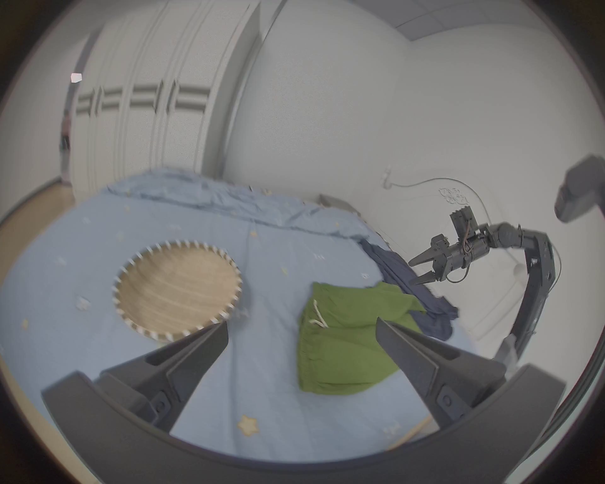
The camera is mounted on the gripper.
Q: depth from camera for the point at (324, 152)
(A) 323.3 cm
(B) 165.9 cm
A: B
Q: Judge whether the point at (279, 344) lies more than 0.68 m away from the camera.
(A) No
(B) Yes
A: A
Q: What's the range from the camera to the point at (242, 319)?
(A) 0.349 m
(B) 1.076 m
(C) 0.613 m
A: A
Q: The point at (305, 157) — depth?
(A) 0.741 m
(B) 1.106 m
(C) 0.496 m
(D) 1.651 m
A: D
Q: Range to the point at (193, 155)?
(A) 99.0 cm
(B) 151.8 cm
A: A
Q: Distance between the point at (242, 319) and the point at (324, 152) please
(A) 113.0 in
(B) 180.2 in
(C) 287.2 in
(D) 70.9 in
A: D
